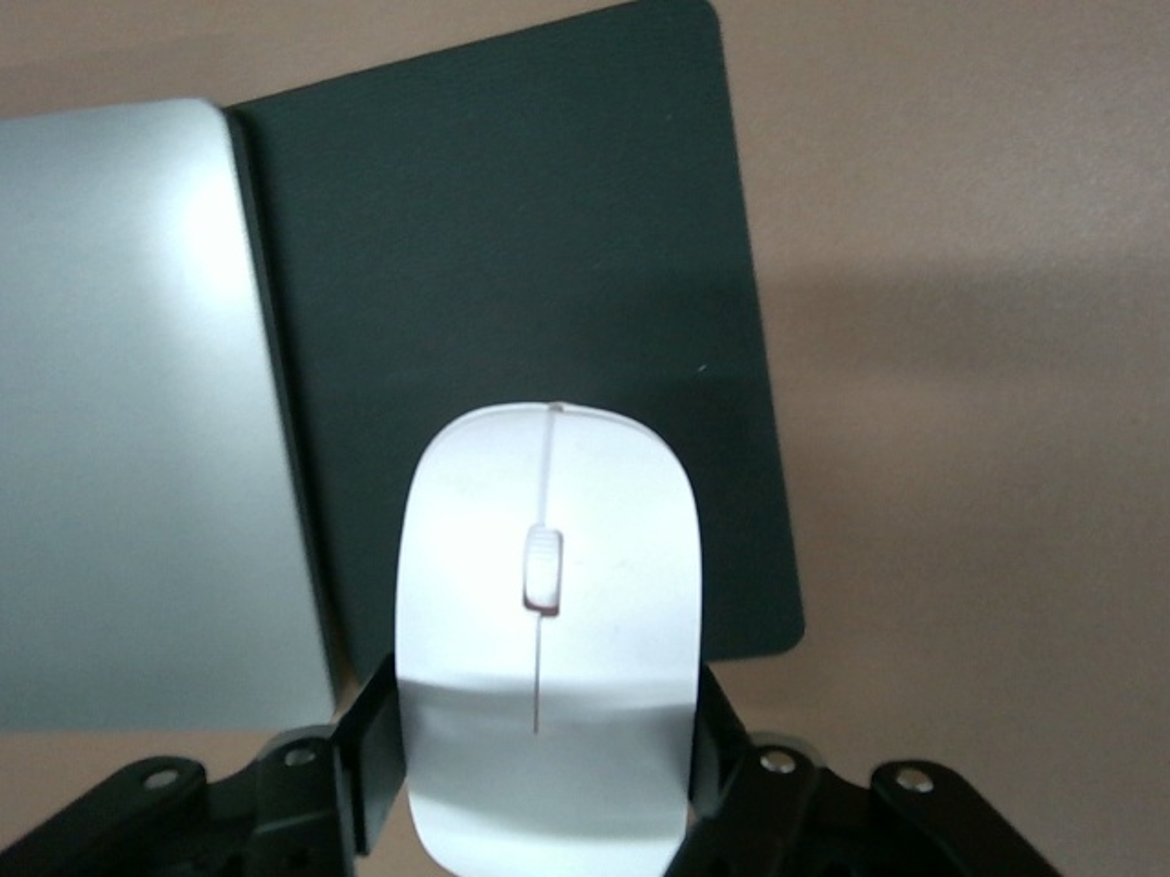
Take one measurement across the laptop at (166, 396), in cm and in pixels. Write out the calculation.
Physical size ≈ 21.4 cm
Endpoints: (166, 103), (166, 729)
Size in the image = 729 - 103 = 626 px
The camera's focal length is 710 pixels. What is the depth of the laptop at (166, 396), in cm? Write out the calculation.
Depth = focal length × physical size / size in the image = 710 × 21.4 / 626 = 24.3 cm
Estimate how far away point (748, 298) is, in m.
0.21
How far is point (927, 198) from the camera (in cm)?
20.7
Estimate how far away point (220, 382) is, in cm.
22.3
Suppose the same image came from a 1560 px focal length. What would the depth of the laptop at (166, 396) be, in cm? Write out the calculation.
Depth = focal length × physical size / size in the image = 1560 × 21.4 / 626 = 53.3 cm
